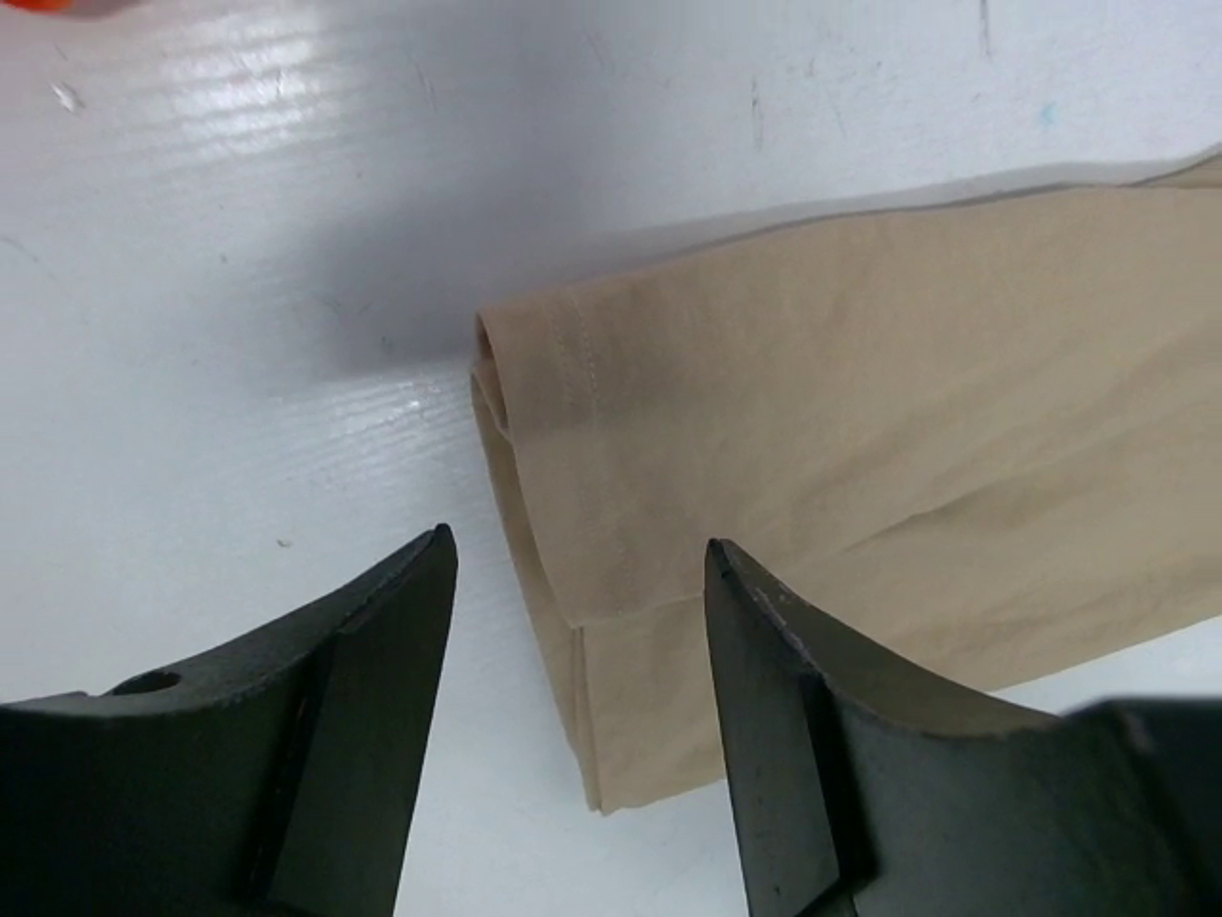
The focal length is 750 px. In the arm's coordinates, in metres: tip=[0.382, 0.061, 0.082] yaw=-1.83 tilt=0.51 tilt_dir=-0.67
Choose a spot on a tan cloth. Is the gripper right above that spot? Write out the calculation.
Tan cloth: pixel (948, 415)
Where the gripper would land: (547, 462)
Gap right in the image ≈ 0.118 m
Gap up in the image ≈ 0.002 m
Image right, in the arm's axes = (cos(yaw), sin(yaw)) = (cos(-1.83), sin(-1.83)) = (-0.256, -0.967)
Image up, in the arm's axes = (-sin(yaw), cos(yaw)) = (0.967, -0.256)
Move = gap right · image right + gap up · image up = 0.118 · (-0.256, -0.967) + 0.002 · (0.967, -0.256) = (-0.028, -0.115) m
New position = tip + move = (0.382, 0.061) + (-0.028, -0.115) = (0.354, -0.054) m
Distance to move = √((-0.028)² + (-0.115)²) = 0.118 m
Lined up (within 0.02 m)? 0.118 ≥ 0.02, so no
